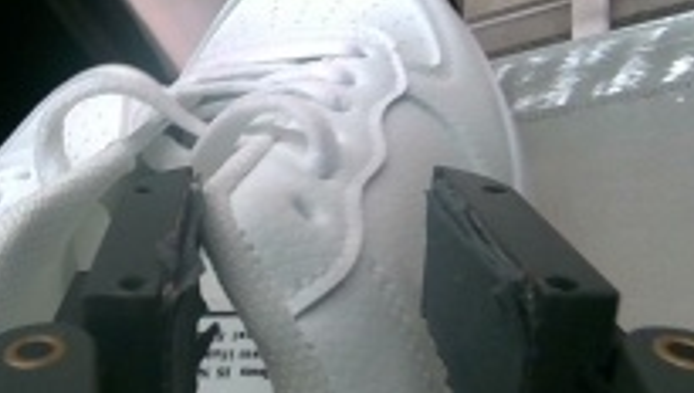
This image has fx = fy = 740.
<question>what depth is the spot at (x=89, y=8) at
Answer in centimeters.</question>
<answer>Around 144.4 cm.</answer>
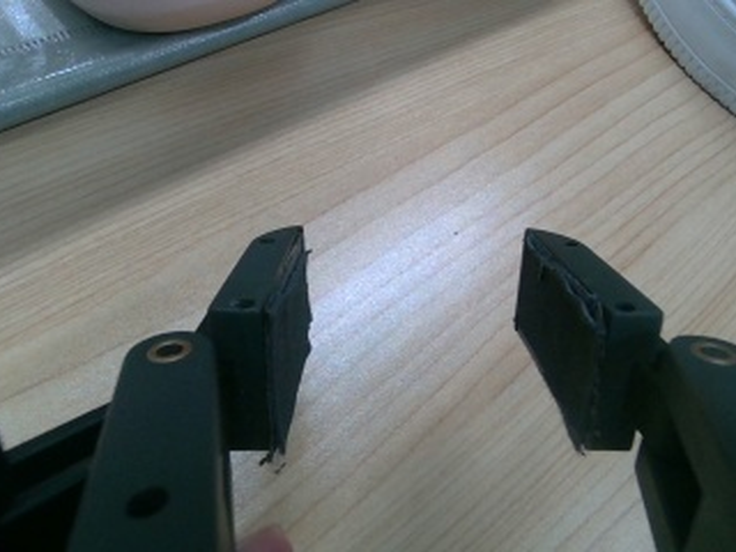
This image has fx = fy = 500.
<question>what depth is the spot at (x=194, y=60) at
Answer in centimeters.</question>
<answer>Around 18.2 cm.</answer>
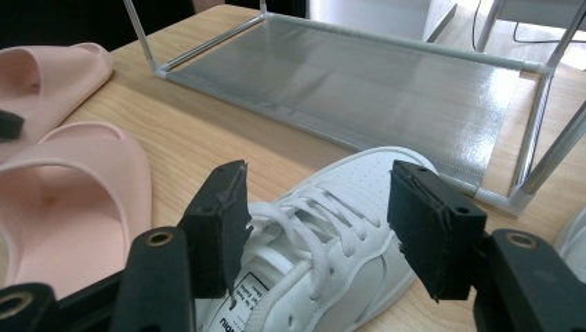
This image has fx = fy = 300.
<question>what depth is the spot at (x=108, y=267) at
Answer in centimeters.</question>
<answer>Around 23.7 cm.</answer>
